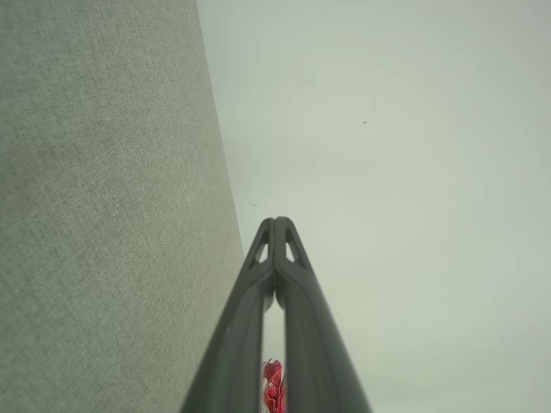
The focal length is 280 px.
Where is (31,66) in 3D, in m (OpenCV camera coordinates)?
(-0.127, -0.074, 0.139)

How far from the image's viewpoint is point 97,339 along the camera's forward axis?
17.1cm

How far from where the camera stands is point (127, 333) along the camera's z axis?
0.651 ft

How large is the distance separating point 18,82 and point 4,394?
0.498ft

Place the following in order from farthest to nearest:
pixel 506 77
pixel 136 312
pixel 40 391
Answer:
pixel 506 77 → pixel 136 312 → pixel 40 391

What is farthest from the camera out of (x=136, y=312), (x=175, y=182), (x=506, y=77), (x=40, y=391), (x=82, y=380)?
(x=506, y=77)

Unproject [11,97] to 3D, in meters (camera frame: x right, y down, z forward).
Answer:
(-0.128, -0.053, 0.128)

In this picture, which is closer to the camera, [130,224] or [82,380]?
[82,380]

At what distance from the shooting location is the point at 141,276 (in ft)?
0.722

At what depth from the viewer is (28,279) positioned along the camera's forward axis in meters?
0.132

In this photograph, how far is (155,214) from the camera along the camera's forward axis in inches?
9.81

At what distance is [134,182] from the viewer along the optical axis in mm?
219

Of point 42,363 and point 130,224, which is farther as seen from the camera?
point 130,224

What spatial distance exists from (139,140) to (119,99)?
3.5 cm

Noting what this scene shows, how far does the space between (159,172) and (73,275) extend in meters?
0.130

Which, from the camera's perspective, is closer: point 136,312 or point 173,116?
point 136,312

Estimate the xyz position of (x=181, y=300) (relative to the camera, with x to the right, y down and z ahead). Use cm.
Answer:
(-9.9, 10.0, 28.7)

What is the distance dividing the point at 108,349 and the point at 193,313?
13.9 centimetres

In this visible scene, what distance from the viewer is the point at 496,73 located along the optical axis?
45.2 cm

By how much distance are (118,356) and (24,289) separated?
88 mm

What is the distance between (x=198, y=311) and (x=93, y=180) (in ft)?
0.702

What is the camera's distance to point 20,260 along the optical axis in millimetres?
129

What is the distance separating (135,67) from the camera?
236 mm
